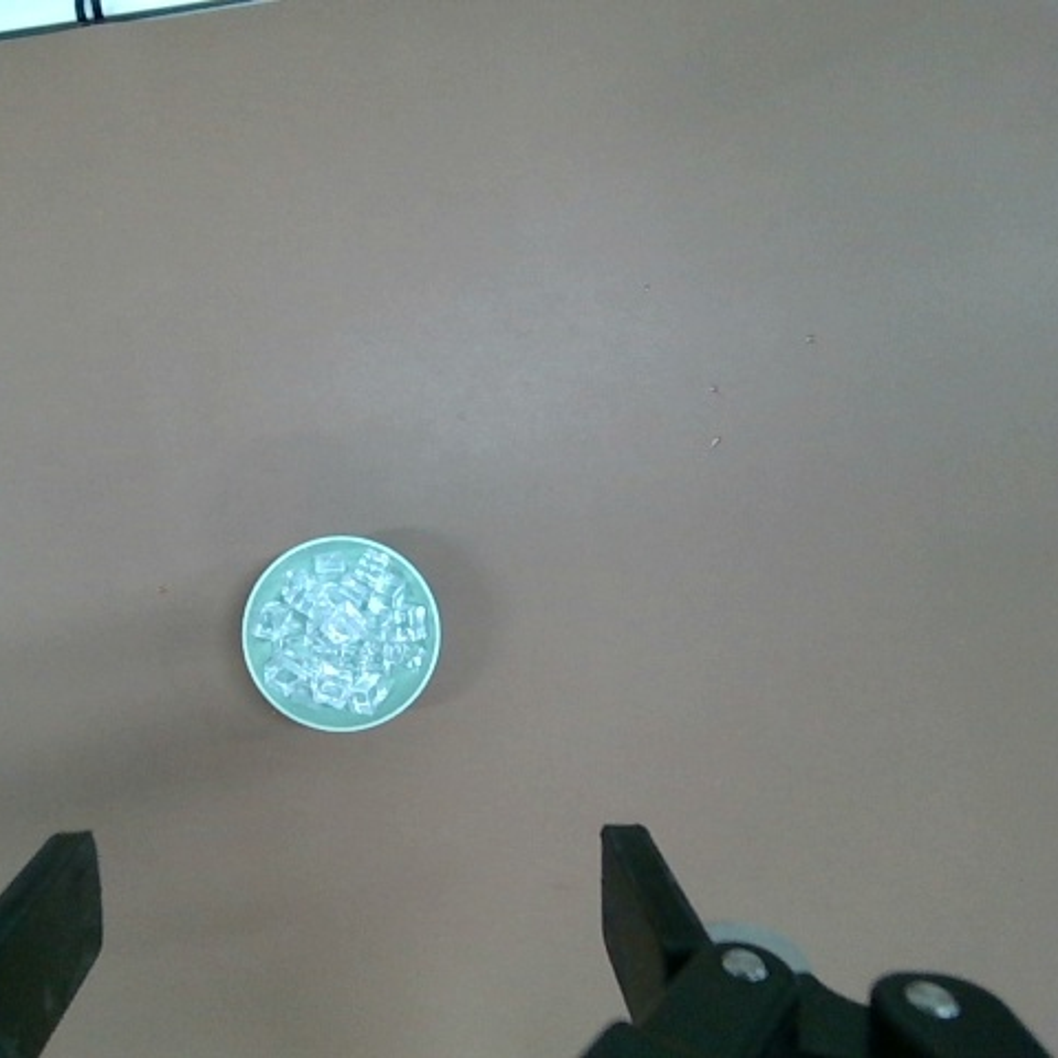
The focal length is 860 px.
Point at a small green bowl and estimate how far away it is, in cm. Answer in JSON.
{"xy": [411, 684], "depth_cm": 58.8}
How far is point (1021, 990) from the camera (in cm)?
66.9
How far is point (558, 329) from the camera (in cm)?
62.0
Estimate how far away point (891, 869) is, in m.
0.658
